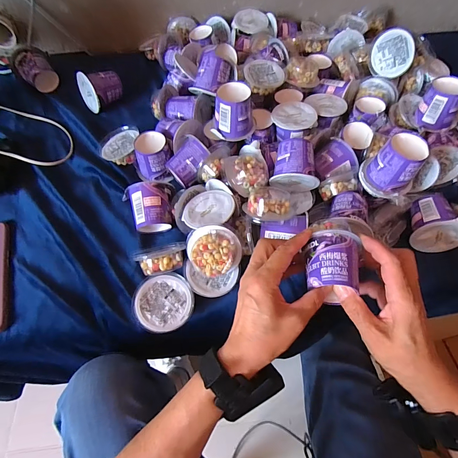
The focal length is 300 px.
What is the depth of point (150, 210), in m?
0.396
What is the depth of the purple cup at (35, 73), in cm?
57.2
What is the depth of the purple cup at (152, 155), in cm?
47.4
